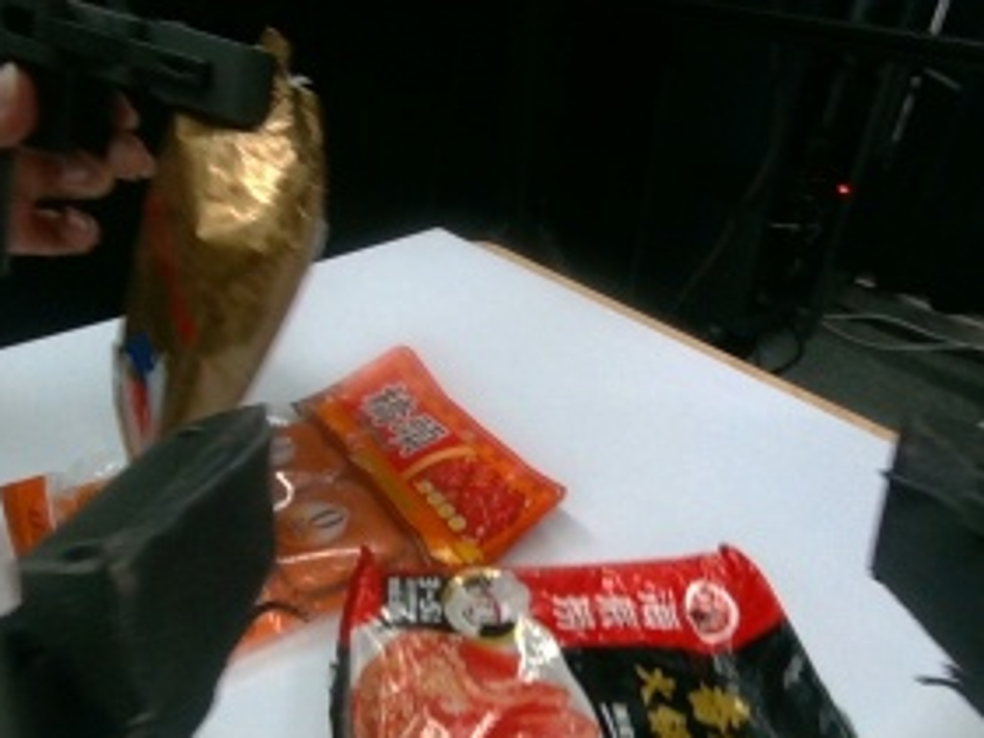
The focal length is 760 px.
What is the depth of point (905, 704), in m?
0.337
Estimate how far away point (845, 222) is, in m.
1.560
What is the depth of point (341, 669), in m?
0.301
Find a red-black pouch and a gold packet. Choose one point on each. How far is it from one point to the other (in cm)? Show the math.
Red-black pouch: pixel (579, 701), depth ≈ 30.4 cm
Gold packet: pixel (229, 239), depth ≈ 23.6 cm
Gap across the image ≈ 20.5 cm
Depth gap = 30.4 − 23.6 = 6.8 cm
Straight-line distance = √(gap across the image² + depth gap²) = √(20.5² + 6.8²) = 21.6 cm
